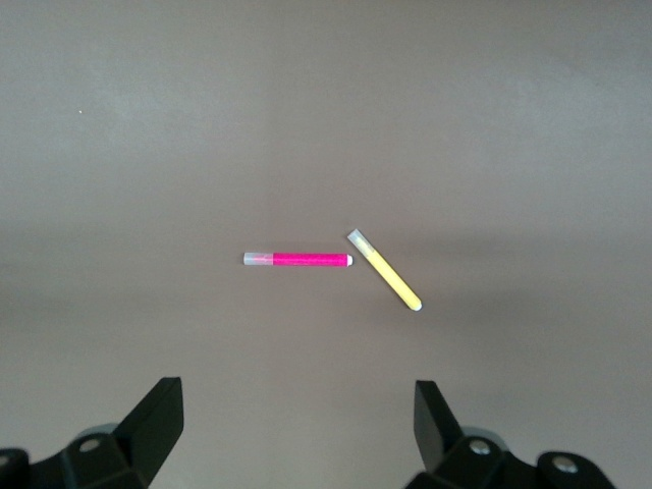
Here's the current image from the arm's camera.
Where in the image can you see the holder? I can't find the holder in this picture.
